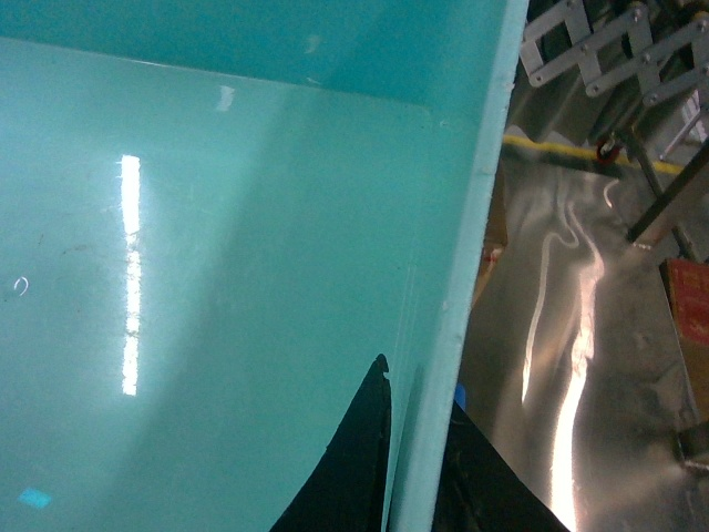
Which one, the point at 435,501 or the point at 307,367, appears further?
the point at 307,367

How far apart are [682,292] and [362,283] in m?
0.935

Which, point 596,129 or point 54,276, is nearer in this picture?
point 54,276

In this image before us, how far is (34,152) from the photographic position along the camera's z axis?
0.608 feet

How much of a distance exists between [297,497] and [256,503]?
0.094 m

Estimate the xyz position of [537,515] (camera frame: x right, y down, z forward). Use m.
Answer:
(0.024, 0.034, 0.062)

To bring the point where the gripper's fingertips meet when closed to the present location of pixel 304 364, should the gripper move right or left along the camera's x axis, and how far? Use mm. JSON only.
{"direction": "left", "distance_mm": 30}

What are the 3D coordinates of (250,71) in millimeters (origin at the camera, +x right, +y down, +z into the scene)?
(-48, -88, 190)

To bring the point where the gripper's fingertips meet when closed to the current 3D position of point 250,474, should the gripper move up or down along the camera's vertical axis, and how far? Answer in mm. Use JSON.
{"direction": "down", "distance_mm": 43}

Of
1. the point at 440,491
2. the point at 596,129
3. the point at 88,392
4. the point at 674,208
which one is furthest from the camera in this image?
the point at 596,129

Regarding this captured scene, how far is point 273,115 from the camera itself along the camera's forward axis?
0.185 meters

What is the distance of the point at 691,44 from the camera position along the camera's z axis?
0.743 m

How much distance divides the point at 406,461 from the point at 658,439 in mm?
705

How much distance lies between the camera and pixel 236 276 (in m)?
0.166

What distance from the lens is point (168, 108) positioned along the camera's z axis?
0.186 metres

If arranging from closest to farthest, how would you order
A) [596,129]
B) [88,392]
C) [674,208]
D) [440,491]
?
[440,491] → [88,392] → [674,208] → [596,129]

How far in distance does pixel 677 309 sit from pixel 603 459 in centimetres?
40.4

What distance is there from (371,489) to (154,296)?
0.130 m

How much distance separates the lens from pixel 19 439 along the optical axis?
15.3 cm

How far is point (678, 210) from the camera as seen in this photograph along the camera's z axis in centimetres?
76.4

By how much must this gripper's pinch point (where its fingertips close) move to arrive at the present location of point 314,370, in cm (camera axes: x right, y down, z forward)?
(-2.6, 1.1, 5.5)

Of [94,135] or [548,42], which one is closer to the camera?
[94,135]

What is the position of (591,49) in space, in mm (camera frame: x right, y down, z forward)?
(403, -400, 776)

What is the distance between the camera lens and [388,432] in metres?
0.076

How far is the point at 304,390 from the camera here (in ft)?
0.508

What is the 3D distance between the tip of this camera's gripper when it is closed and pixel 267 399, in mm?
71
